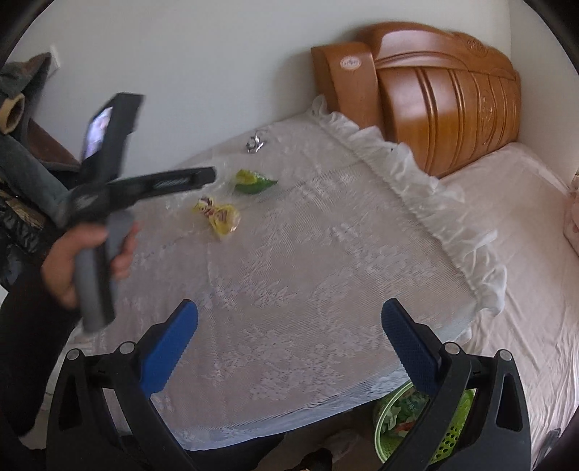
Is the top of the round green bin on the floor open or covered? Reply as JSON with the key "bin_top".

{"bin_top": "open"}

the depth at the surface at 161,66?

about 34.0cm

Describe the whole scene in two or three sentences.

A bed with a light, ruffled cover stands against a wall, with a curved brown headboard at its far end and a few small crumpled items lying on the cover. A person's hand at the left holds a dark device, and dark gripper fingers with blue pads show at the bottom. A round green bin sits on the floor beside the bed.

Looking at this photo, is the yellow wrapper at 219,216 or the surface at 239,422 farther from where the picture was taken?

the yellow wrapper at 219,216

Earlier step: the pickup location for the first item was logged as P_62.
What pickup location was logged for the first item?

P_62

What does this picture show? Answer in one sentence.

It shows a bedroom where a person holds a dark device over a bed with small crumpled items on it, seen from a camera with gripper fingers in view.

Is the wooden headboard at 442,94 less than 30cm out from the lens? Yes or no?

no

What's farther from the viewpoint: the point at 253,183 or the surface at 221,322?

the point at 253,183

